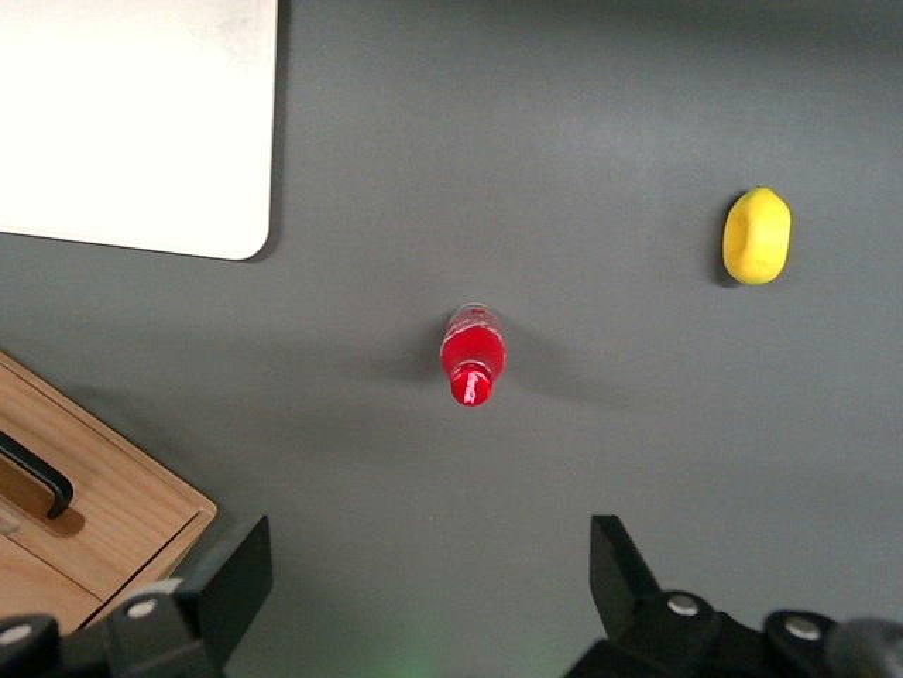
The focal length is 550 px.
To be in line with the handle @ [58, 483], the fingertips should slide 33 centimeters left.
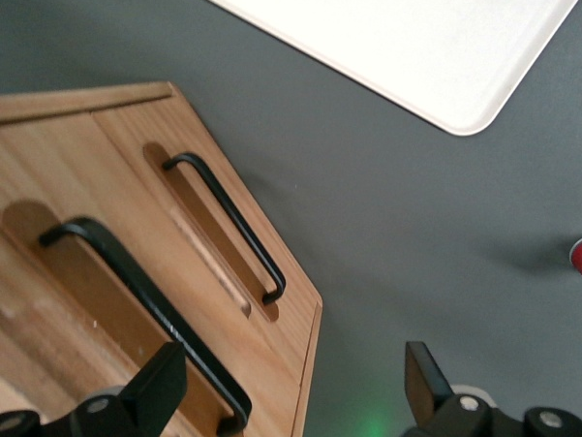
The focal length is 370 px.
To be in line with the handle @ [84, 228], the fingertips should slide 11 centimeters left.
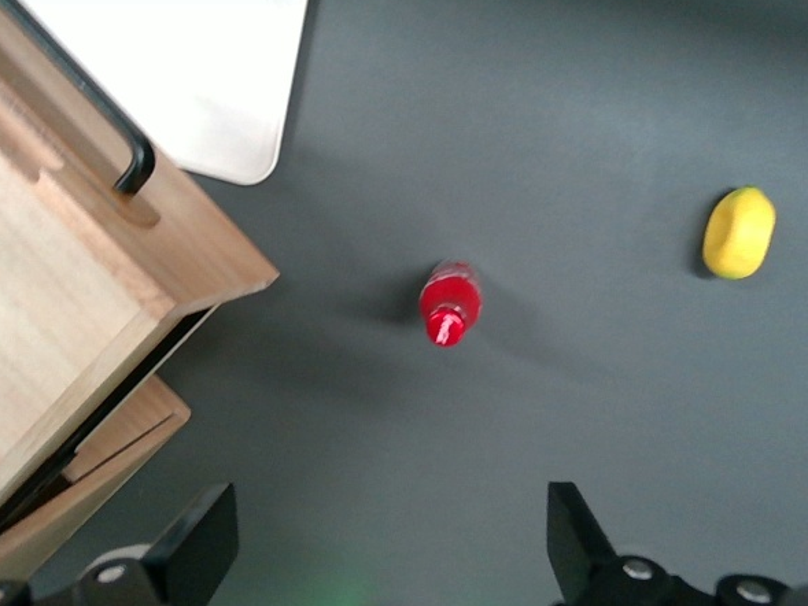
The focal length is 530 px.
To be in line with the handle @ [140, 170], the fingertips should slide 14 centimeters left.
